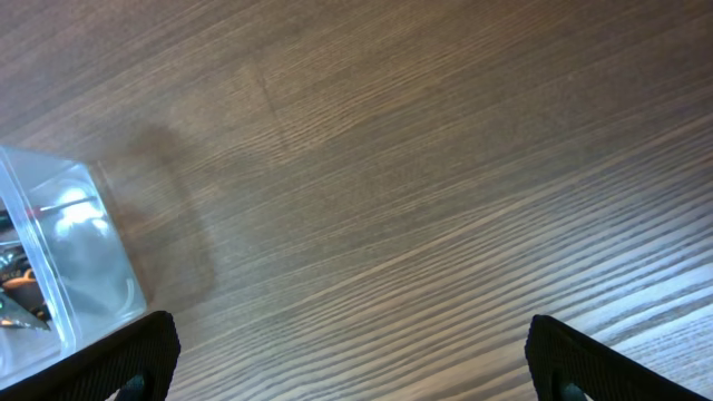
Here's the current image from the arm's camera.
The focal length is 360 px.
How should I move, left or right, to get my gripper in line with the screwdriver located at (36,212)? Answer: left
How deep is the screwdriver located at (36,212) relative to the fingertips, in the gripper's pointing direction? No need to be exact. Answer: 0.16 m
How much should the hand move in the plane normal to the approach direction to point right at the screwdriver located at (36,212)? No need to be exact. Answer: 0.23 m to the left, then 0.05 m down
